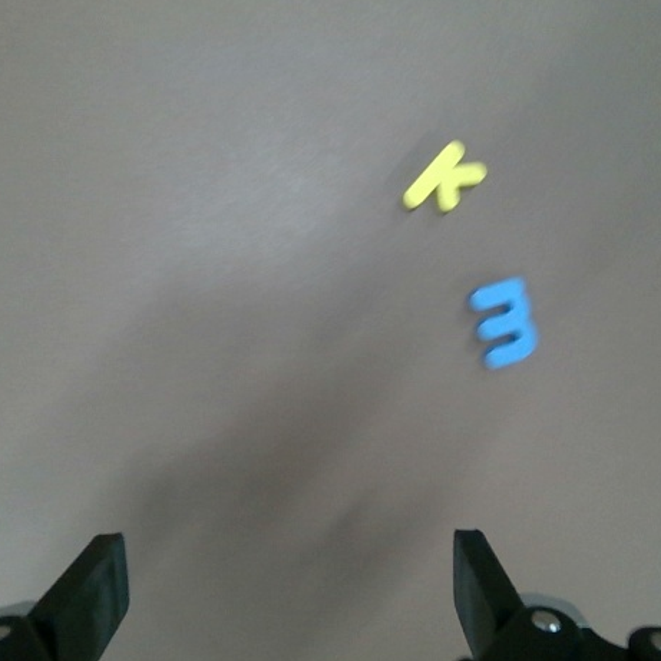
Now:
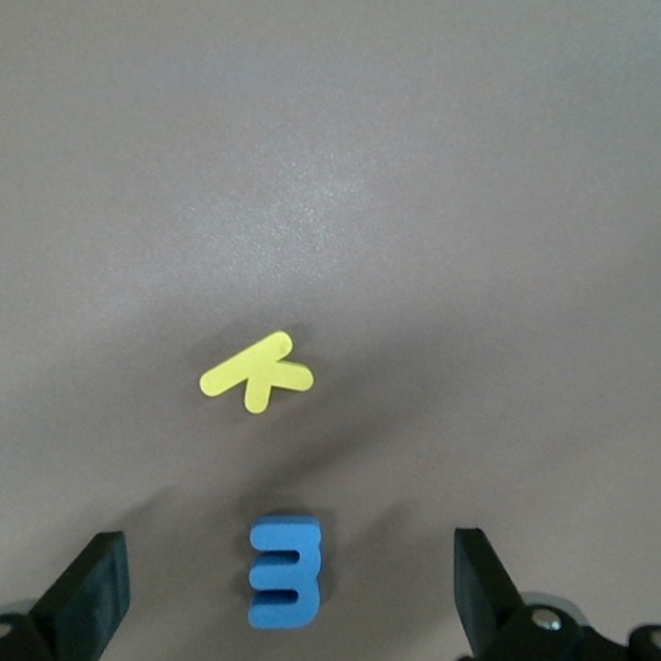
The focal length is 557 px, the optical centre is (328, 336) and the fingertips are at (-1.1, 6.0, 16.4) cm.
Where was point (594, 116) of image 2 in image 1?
out of view
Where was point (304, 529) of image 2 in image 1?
[508, 285]
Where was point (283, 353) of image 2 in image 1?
[459, 157]
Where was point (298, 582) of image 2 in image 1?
[516, 324]
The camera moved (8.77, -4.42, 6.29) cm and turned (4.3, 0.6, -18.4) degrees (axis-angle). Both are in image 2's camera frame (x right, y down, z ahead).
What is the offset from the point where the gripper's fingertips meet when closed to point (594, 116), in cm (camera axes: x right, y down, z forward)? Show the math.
In image 1: out of view, so can't triangulate
Depth ≈ 19.6 cm
Right of the camera ≈ 9.5 cm
Down from the camera ≈ -7.8 cm
Offset = (right, down, depth) − fingertips = (9.5, -7.8, 19.6) − (-1.1, 6.0, 16.4) = (10.6, -13.8, 3.2) cm
Would the fingertips close on that exact spot? no
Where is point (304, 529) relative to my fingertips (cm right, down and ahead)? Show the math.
In image 1: (508, 285)
Lens distortion: small
With the camera's turn undone = (508, 285) rotated by (-4.3, -0.6, 18.4) degrees = (502, 385)
Shift in x = 502 − 304 = 198 px
Pixels from centre = 502 − 328 = 174 px
Depth = (focal length × move right − pixels from centre × move ahead) / shift = (557 × 8.77 − 174 × 6.29) / 198 = (4884.89 − 1094.46) / 198 = 3790.43 / 198 = 19.1 cm
Right of the camera = (x − centre x) × depth / focal length = (304 − 328) × 19.1 / 557 = -0.8 cm
Down from the camera = (y − centre y) × depth / focal length = (529 − 336) × 19.1 / 557 = 6.6 cm
Offset = (right, down, depth) − fingertips = (-0.8, 6.6, 19.1) − (-1.1, 6.0, 16.4) = (0.3, 0.6, 2.7) cm
Would the fingertips close on that exact spot? no
